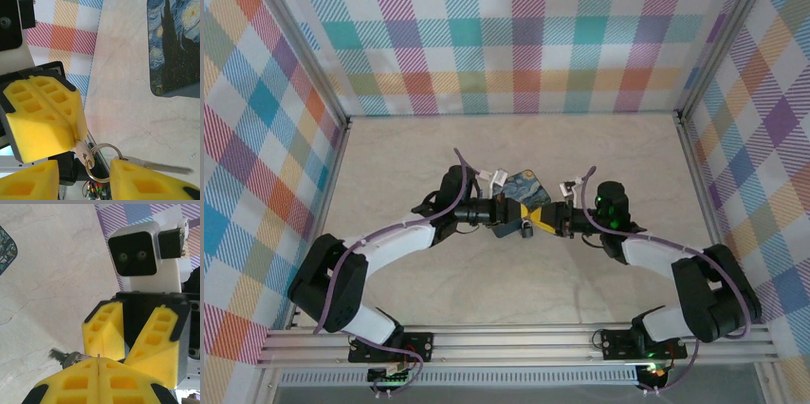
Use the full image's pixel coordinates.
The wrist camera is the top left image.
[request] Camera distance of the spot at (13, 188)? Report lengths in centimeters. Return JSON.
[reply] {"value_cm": 6.7}
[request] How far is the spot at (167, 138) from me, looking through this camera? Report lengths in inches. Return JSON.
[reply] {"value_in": 10.9}
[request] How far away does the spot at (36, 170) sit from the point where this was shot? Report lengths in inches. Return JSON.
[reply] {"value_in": 3.0}
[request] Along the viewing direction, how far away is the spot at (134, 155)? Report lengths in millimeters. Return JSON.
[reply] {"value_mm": 354}
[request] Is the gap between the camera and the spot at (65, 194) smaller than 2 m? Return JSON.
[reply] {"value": true}
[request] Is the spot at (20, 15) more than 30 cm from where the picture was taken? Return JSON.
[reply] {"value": false}
